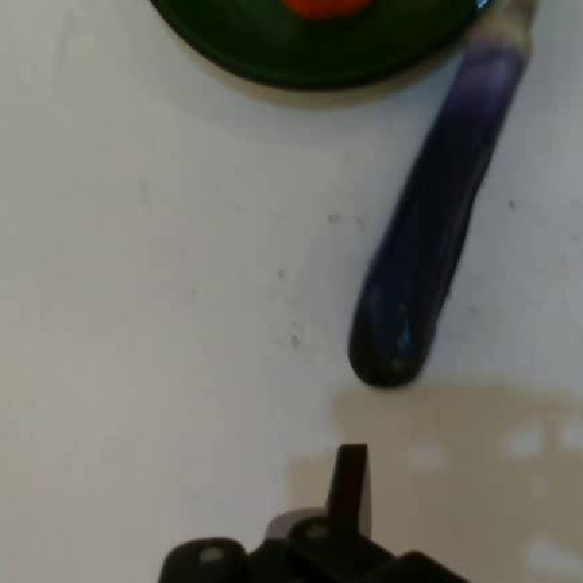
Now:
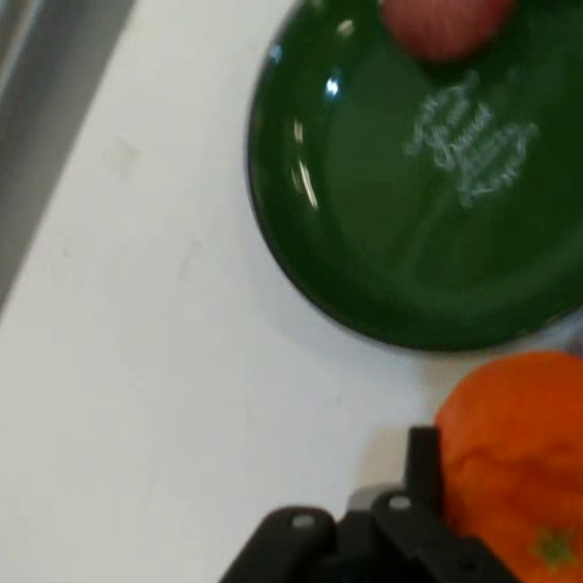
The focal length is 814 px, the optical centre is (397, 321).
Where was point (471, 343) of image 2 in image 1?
[364, 65]
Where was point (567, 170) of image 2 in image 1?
out of view
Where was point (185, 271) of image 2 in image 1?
[66, 41]
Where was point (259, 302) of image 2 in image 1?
[147, 65]
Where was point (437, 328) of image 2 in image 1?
[330, 60]
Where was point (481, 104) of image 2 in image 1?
out of view
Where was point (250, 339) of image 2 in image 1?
[139, 104]
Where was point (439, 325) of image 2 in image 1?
[332, 59]
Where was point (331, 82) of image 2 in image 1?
out of view
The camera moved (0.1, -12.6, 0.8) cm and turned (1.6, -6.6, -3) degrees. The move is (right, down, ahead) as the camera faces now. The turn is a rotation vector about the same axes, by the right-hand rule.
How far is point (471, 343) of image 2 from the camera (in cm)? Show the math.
Match in image 1: (364, 65)
Lens distortion: small
Without the rotation = (364, 65) rotated by (-1.6, 6.6, 3) degrees = (471, 90)
Shift in y = 90 − 343 = -253 px
Pixels from centre = 90 − 321 = -231 px
Depth = (focal length × move down − pixels from centre × move ahead) ÷ shift = (814 × (-12.6) − (-231) × 0.8) ÷ (-253) = (-10256.4 − (-184.8)) ÷ (-253) = -10071.6 ÷ (-253) = 39.8 cm
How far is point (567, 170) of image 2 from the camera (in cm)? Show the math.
Match in image 1: out of view, so can't triangulate
Depth ≈ 41.2 cm
